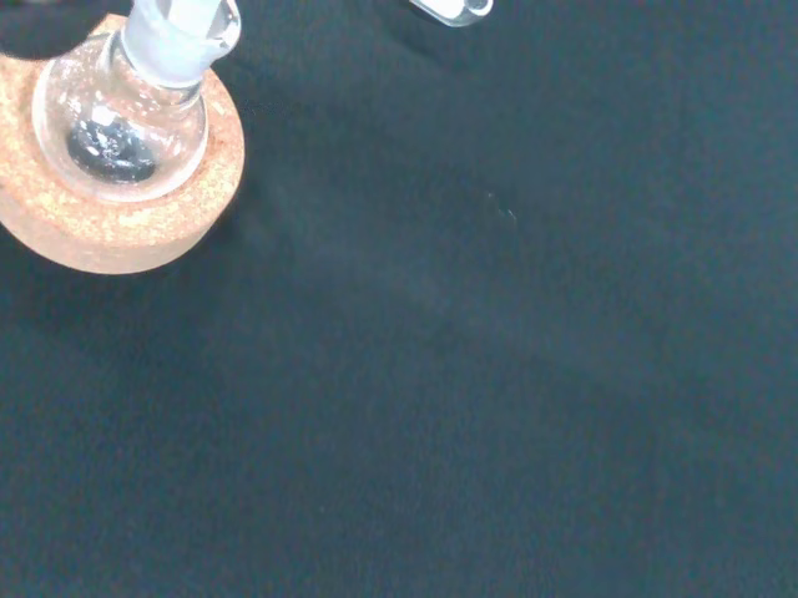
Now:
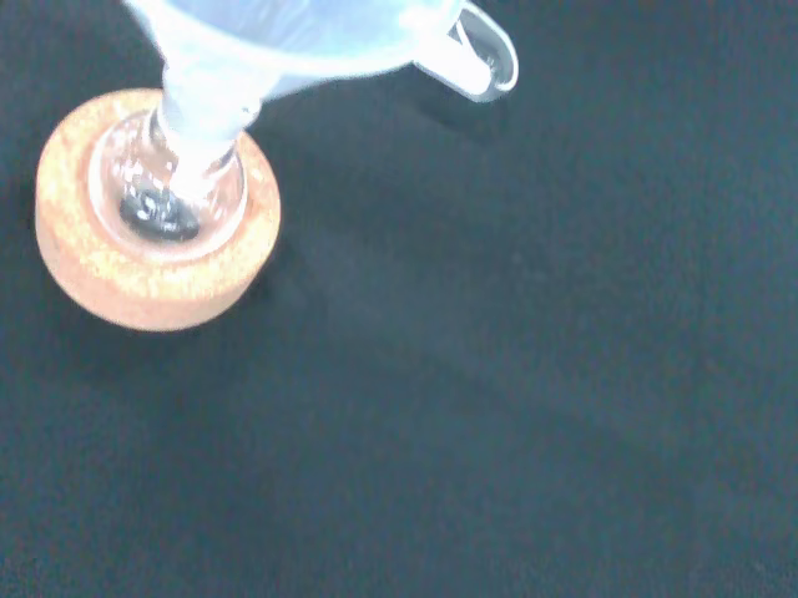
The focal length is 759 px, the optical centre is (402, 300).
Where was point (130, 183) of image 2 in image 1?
[80, 116]
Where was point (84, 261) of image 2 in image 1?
[30, 202]
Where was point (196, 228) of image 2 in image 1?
[152, 166]
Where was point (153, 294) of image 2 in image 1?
[108, 238]
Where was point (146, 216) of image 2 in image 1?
[97, 152]
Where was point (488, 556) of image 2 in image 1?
[458, 497]
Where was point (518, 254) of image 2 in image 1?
[491, 192]
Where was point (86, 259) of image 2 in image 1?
[33, 201]
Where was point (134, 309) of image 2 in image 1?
[88, 253]
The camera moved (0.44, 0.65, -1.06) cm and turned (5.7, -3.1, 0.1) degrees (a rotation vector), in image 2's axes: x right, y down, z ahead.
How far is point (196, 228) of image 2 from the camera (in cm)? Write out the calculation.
Same point in image 1: (152, 166)
Lens distortion: small
Corrected for the turn = (152, 166) rotated by (-5.7, 3.1, -0.1) degrees = (199, 245)
Disparity in y = 245 − 228 = 17 px
Pixels from centre = 245 − 300 = -55 px
Depth = (focal length × move down − pixels from centre × move ahead) / disparity = (759 × 0.65 − (-55) × (-1.06)) / 17 = (493.35 − 58.3) / 17 = 435.05 / 17 = 25.6 cm
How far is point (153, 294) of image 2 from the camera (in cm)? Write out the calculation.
Same point in image 1: (108, 238)
Lens distortion: small
Corrected for the turn = (108, 238) rotated by (-5.7, 3.1, -0.1) degrees = (155, 315)
Disparity in y = 315 − 294 = 21 px
Pixels from centre = 315 − 300 = 15 px
Depth = (focal length × move down − pixels from centre × move ahead) / disparity = (759 × 0.65 − 15 × (-1.06)) / 21 = (493.35 − (-15.9)) / 21 = 509.25 / 21 = 24.2 cm
